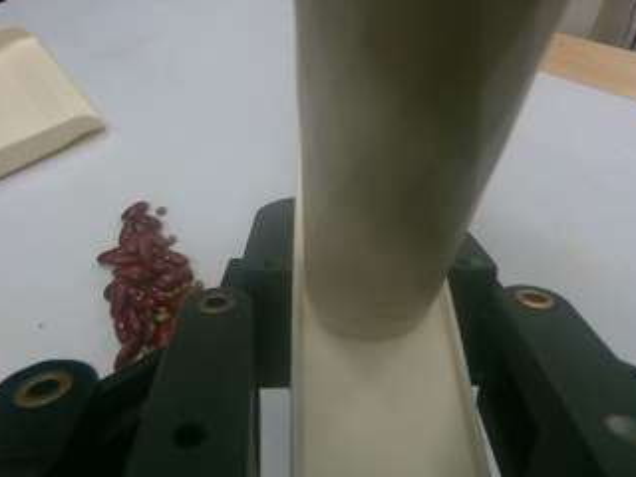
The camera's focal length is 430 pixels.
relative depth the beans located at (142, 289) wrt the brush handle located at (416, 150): 5.6 in
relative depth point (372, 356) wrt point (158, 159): -7.2 in
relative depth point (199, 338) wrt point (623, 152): -6.6 in
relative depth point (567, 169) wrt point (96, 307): 1.3 in
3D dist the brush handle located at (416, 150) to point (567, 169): 8.5 in
